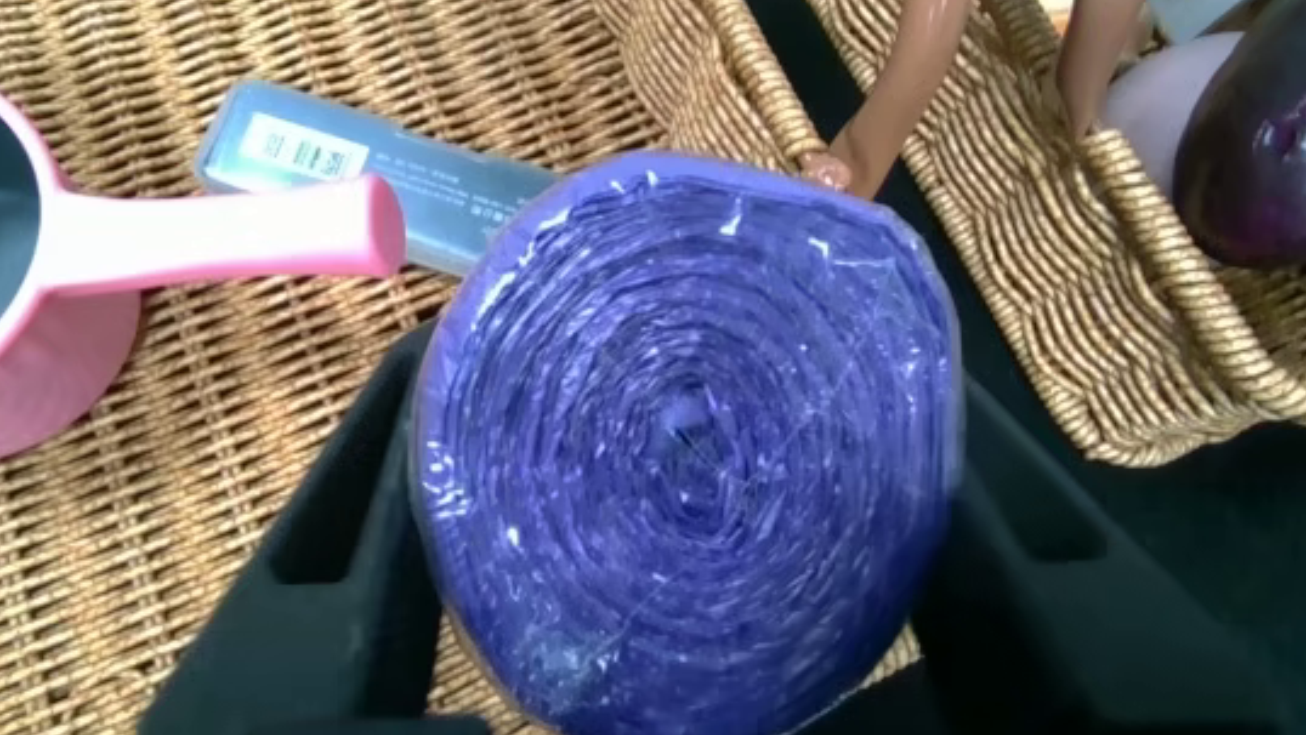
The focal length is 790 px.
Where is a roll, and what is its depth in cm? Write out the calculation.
Pixel: (690, 396)
Opposite edges: (416, 401), (944, 520)
Apparent size = sqrt((944 - 416)^2 + (520 - 401)^2) = 541 px
True size ≈ 5.7 cm
Depth = focal length * true size / apparent size = 790 * 5.7 / 541 = 8.3 cm
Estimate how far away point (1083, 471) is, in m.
0.225
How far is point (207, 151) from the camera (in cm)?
21.0
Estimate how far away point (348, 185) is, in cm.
15.7
